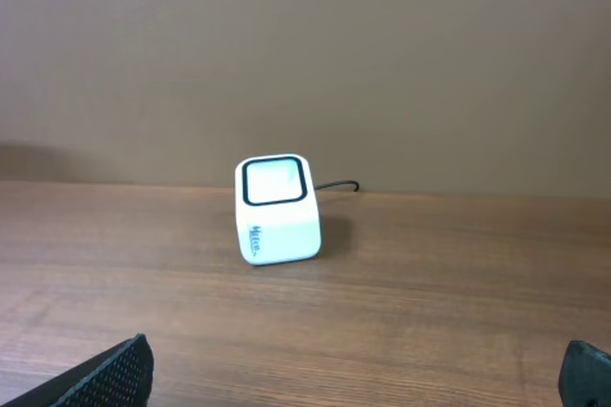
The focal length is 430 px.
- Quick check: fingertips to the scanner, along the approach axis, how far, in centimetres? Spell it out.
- Thirty-four centimetres
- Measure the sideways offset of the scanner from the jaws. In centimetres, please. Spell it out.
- Left nine centimetres
